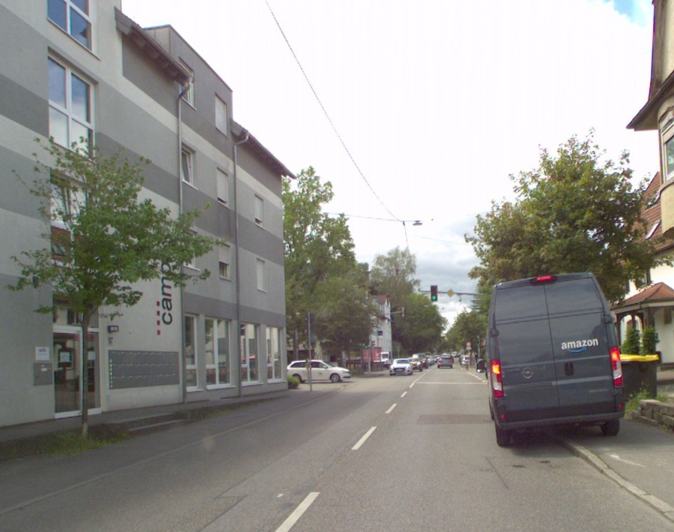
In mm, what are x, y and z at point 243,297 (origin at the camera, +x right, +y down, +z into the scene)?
(-3776, 1401, 23869)

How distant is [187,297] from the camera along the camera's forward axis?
1941cm

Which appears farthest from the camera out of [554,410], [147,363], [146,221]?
[147,363]

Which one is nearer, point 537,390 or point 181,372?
point 537,390

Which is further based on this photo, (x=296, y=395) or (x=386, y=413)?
(x=296, y=395)

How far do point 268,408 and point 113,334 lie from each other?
5590mm

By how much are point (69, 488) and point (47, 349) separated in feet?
21.2

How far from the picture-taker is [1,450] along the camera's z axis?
9834mm

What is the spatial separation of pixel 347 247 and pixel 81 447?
44.3 meters

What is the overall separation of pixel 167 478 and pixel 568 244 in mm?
14105

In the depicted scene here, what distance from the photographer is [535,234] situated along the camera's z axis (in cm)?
1823

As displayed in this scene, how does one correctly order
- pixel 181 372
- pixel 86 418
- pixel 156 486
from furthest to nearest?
pixel 181 372 > pixel 86 418 > pixel 156 486

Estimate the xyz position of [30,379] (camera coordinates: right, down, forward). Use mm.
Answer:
(-6644, 2504, 12640)

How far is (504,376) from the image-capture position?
8.53 m

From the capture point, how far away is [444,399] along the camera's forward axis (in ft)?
65.4

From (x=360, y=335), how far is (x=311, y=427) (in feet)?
110

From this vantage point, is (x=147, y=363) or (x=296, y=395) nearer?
(x=147, y=363)

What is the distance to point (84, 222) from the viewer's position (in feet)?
34.9

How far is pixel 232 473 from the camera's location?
7891 millimetres

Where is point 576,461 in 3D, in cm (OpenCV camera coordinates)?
(339, 271, 739)

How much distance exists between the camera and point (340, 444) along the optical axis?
9.94m

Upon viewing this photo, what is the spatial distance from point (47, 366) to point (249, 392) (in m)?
11.2

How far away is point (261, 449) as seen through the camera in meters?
9.97
